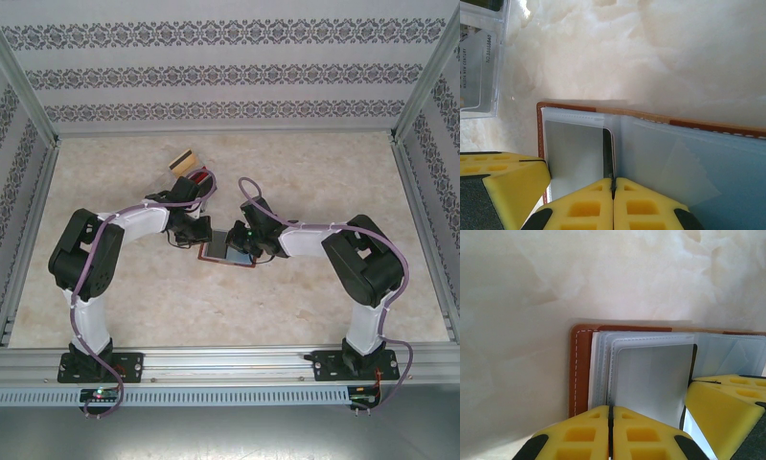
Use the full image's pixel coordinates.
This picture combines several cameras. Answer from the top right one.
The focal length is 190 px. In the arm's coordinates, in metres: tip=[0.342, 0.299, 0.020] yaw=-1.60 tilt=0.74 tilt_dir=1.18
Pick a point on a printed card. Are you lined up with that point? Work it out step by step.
Printed card: at (479, 57)
Going straight down, the gripper lands at: (624, 181)
Offset right in the picture ≈ -0.144 m
Offset up in the picture ≈ 0.071 m
Picture right, in the arm's axes = (cos(yaw), sin(yaw)) = (cos(-1.60), sin(-1.60)) = (-0.029, -1.000)
Picture up, in the arm's axes = (-sin(yaw), cos(yaw)) = (1.000, -0.029)
Move = offset right × picture right + offset up × picture up = -0.144 × (-0.029, -1.000) + 0.071 × (1.000, -0.029) = (0.075, 0.142) m
New position = tip + move = (0.342, 0.299) + (0.075, 0.142) = (0.417, 0.441) m
Distance to move = √(0.075² + 0.142²) = 0.161 m
Lined up (within 0.02 m)? 0.161 ≥ 0.02, so no
